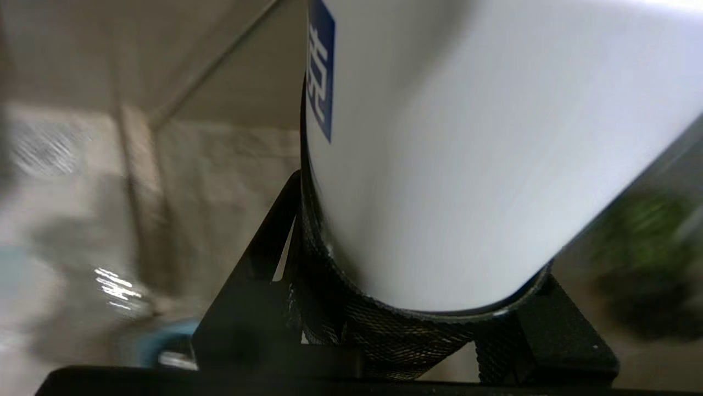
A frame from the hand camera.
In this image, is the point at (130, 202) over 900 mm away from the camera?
no

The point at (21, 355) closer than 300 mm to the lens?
no

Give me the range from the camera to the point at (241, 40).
around 504 mm

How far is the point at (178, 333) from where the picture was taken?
around 615 mm

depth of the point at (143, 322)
around 662 mm

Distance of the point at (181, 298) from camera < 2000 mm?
yes

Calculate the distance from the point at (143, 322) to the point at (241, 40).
around 543 mm

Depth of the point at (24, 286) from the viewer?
around 550 mm

